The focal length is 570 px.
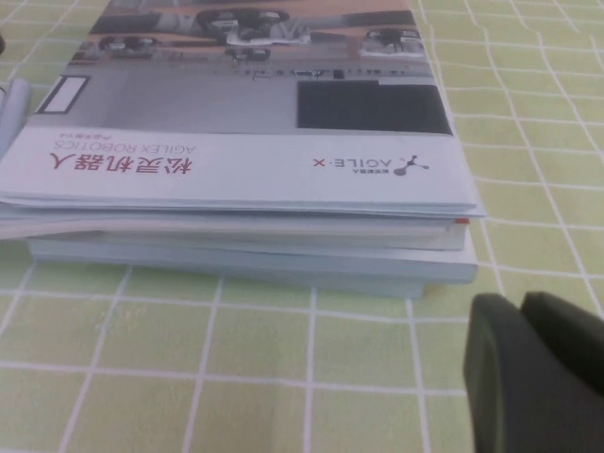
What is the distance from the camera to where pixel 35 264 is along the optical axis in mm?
296

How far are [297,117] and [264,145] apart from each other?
0.099 feet

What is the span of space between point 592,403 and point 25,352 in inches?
9.63

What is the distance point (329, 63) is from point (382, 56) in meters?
0.03

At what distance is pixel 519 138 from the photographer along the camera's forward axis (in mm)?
403

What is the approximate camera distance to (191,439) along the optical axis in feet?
0.75

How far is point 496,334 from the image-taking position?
0.10 m

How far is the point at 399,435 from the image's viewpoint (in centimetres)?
23.3

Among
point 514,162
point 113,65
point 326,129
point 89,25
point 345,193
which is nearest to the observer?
point 345,193

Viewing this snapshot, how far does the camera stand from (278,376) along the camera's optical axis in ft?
0.83

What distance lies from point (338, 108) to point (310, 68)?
47 mm

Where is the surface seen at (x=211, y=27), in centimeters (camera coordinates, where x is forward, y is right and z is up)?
(37.4, -5.4, 13.4)

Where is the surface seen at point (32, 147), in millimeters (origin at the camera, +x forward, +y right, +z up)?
(268, -122, 40)

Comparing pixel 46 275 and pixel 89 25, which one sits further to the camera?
pixel 89 25

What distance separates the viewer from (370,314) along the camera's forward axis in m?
0.28

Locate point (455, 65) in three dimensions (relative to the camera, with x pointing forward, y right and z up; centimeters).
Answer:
(48.4, 13.6, 14.2)

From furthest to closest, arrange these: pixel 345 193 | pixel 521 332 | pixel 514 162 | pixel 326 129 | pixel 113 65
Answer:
pixel 514 162
pixel 113 65
pixel 326 129
pixel 345 193
pixel 521 332

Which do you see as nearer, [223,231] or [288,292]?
[223,231]

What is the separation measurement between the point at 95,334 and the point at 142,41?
18.8cm

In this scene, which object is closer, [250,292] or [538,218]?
[250,292]

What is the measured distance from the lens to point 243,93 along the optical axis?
12.25 inches

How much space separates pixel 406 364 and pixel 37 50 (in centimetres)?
40.2

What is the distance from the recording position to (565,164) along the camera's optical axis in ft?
1.25
